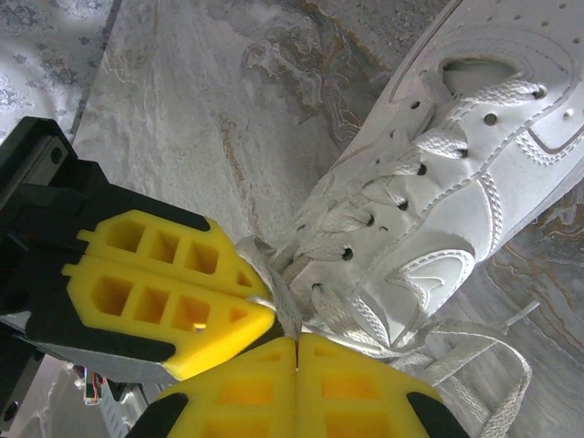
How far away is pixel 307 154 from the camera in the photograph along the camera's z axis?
0.823 feet

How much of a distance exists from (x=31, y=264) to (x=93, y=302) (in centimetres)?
2.1

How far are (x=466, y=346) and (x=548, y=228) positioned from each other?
66mm

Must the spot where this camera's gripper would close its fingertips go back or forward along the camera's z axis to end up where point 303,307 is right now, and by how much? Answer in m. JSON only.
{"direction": "forward", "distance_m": 0.022}

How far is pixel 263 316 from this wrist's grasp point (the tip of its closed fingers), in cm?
2.7

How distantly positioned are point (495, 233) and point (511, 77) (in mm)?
50

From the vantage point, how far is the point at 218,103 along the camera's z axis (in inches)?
12.63

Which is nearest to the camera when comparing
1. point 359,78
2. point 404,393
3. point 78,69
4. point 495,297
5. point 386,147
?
point 404,393

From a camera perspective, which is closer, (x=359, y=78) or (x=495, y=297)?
(x=495, y=297)

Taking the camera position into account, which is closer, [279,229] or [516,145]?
[516,145]

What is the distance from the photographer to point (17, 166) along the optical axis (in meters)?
0.120

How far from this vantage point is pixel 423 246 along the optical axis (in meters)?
0.114

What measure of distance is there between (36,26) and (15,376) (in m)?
0.547

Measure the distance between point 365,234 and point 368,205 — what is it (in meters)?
0.010

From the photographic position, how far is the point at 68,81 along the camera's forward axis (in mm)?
540

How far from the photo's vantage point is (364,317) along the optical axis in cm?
11.2

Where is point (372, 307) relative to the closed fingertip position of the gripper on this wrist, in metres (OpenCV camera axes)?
(0.024, -0.008, 0.019)

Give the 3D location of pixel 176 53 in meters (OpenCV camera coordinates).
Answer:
(-0.124, -0.176, 0.376)

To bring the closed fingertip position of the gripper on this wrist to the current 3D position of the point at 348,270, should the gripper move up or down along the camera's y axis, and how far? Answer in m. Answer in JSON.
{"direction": "up", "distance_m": 0.019}

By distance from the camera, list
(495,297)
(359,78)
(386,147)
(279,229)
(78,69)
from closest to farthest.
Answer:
1. (386,147)
2. (495,297)
3. (359,78)
4. (279,229)
5. (78,69)

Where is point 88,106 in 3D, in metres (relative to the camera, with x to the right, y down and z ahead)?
(-0.300, -0.166, 0.518)

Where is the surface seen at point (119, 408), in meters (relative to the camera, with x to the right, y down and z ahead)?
(-0.188, 0.205, 0.382)

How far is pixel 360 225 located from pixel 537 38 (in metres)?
0.082

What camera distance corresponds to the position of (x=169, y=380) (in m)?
0.115

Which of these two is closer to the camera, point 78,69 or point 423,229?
point 423,229

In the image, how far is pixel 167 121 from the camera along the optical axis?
37.4 cm

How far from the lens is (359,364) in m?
0.074
